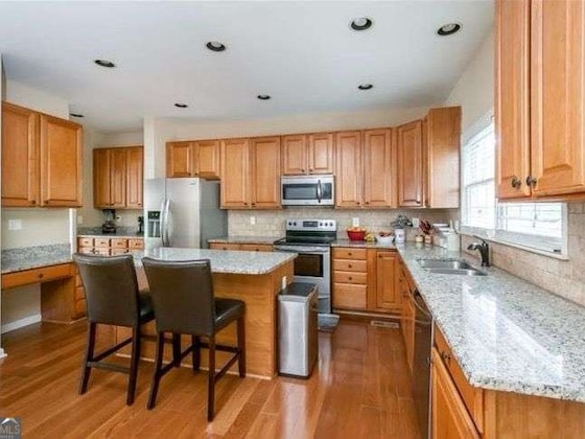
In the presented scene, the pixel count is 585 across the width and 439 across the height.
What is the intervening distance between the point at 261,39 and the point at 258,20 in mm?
246

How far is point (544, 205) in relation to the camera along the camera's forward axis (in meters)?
1.81

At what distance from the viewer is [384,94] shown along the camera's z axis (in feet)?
12.3

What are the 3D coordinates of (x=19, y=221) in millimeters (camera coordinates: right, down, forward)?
(-2934, 17, 3440)

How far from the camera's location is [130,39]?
8.32ft

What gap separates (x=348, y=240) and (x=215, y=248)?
1.79 m

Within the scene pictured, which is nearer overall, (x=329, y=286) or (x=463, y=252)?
(x=463, y=252)

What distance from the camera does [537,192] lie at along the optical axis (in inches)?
44.5

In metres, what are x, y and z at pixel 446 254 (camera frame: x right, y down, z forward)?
(1.41, 0.32, 2.95)

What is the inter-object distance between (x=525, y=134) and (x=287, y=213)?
3.70 m

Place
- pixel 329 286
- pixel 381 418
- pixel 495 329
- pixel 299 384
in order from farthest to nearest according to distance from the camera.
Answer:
pixel 329 286, pixel 299 384, pixel 381 418, pixel 495 329

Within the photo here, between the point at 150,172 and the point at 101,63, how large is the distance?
73.2 inches

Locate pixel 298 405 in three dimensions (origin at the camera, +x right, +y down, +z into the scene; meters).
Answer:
(0.04, 1.22, 2.12)

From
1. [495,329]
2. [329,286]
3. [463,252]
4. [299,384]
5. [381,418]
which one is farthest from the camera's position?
[329,286]

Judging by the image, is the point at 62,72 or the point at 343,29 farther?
the point at 62,72

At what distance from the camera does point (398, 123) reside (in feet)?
14.3

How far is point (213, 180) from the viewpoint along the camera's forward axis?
188 inches

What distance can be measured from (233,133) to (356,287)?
294 centimetres

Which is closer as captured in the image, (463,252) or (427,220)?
(463,252)

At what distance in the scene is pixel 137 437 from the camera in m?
1.81

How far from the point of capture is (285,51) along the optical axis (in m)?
2.75

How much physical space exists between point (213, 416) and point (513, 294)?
1843mm

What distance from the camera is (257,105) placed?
4.13m
